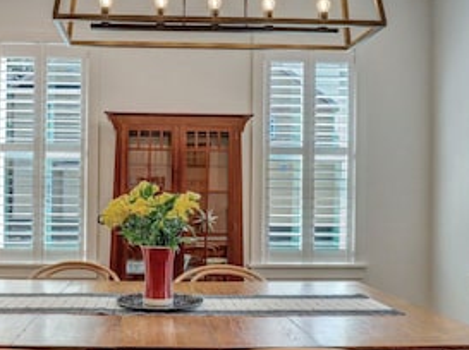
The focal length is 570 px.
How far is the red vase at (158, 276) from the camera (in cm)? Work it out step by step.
Opposite edges: (158, 246), (158, 306)
Actual size ≈ 25.9 cm
Size in pixels = 306 − 246 = 60 px
Distance = focal length × actual size ÷ size in pixels = 570 × 25.9 ÷ 60 = 246.1 cm
